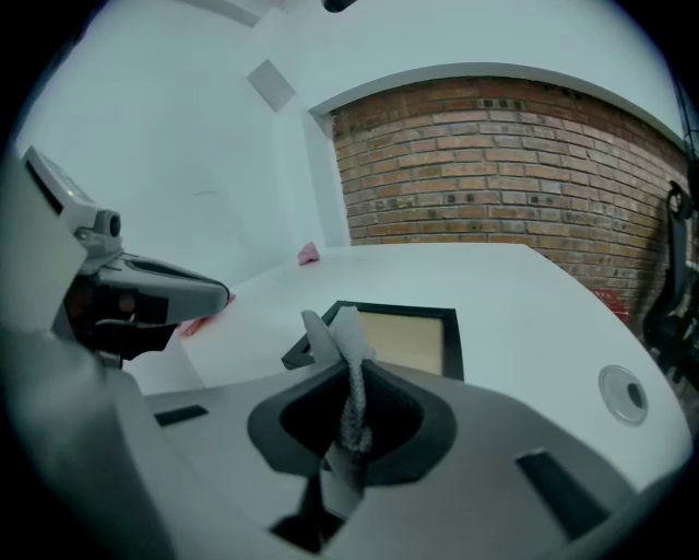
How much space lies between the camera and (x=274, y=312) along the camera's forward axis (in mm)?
250

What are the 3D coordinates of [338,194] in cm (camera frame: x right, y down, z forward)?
(-9.3, -44.0, 77.6)

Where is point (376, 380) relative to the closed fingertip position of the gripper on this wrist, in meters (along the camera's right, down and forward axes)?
(0.017, -0.001, -0.028)

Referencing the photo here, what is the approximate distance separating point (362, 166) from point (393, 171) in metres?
0.16

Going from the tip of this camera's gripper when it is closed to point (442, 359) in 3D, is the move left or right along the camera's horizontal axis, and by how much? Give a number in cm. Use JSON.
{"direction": "right", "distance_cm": 7.8}

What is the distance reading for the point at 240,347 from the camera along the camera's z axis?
177 millimetres

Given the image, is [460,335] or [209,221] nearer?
[460,335]

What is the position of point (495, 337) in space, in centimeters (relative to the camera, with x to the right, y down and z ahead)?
(13.9, 5.6, 13.1)

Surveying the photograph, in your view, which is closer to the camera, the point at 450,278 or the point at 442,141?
the point at 450,278

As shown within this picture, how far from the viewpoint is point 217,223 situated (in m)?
0.43

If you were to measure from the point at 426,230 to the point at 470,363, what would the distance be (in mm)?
687

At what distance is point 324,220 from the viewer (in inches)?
28.11

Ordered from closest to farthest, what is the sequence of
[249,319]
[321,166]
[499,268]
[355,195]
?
[249,319] → [499,268] → [321,166] → [355,195]

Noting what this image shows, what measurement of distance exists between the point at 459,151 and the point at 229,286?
100.9 cm

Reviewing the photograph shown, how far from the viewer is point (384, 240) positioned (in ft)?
2.62

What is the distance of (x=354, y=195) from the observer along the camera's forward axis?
2.528 feet

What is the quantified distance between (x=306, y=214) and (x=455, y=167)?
0.67 m

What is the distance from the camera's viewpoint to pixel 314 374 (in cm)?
7.7

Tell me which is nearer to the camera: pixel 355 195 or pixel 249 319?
pixel 249 319

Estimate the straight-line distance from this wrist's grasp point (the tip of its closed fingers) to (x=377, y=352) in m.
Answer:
0.04

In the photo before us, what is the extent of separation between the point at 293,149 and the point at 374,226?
20.49 inches

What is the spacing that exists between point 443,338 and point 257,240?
67.4 centimetres

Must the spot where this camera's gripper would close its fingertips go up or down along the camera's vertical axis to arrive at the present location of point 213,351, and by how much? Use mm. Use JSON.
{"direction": "down", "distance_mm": 41}

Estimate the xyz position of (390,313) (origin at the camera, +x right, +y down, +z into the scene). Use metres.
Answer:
(0.040, 0.038, 0.187)

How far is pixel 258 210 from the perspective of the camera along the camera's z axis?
1.856ft

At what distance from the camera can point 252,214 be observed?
0.55 meters

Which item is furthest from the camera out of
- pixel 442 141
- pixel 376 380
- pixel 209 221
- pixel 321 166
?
pixel 321 166
